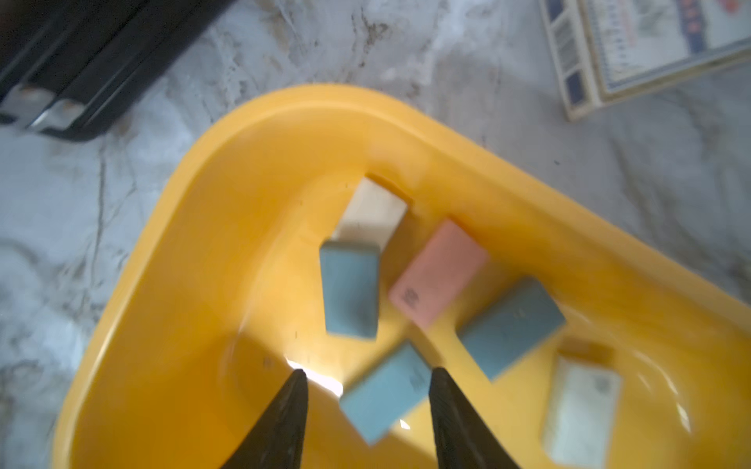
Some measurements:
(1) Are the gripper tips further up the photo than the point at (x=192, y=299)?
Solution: no
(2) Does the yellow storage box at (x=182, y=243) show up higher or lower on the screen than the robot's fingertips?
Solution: higher
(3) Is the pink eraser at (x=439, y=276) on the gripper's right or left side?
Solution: right
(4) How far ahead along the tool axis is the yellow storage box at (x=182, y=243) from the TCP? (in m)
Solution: 0.007 metres
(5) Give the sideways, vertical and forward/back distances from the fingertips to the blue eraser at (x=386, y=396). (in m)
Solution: right: 0.007 metres, down: 0.030 metres, forward: 0.016 metres
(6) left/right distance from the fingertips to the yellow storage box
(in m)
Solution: left: 0.057 metres
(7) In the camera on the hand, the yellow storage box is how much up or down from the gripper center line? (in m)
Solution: up: 0.050 metres
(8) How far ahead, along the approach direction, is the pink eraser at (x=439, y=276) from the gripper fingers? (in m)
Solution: 0.035 metres
